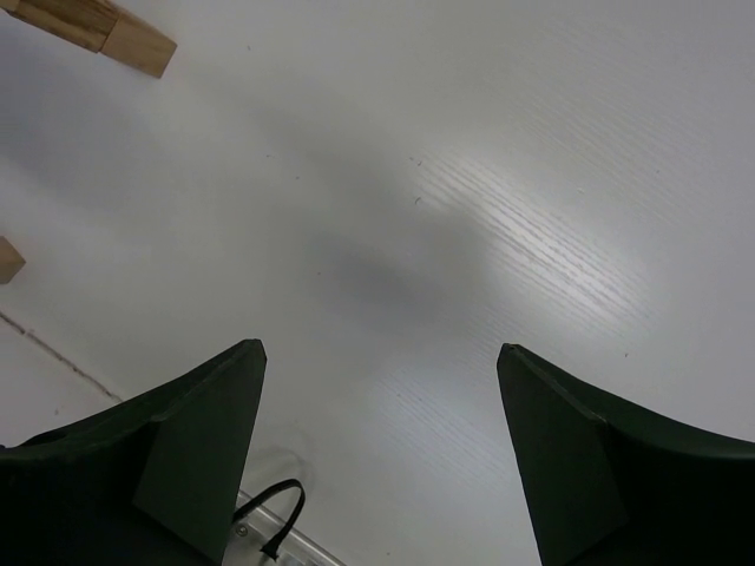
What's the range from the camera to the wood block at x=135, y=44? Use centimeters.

roughly 31.3 centimeters

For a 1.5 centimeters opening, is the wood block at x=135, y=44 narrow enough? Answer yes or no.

no

